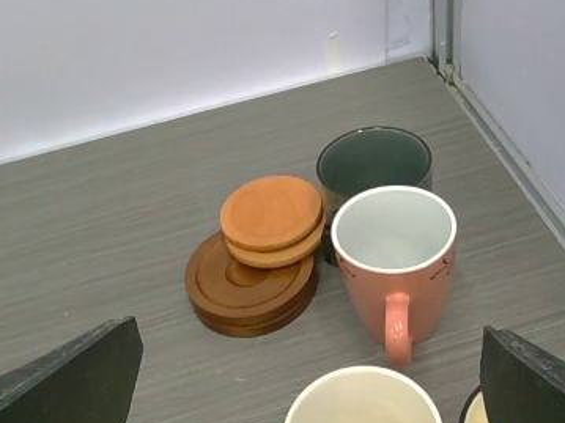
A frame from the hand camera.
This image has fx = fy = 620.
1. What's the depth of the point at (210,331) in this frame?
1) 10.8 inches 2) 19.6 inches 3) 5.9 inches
2)
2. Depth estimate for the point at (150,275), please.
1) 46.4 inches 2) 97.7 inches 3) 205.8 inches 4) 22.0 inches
4)
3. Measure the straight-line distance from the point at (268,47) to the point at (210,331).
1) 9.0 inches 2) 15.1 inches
2)
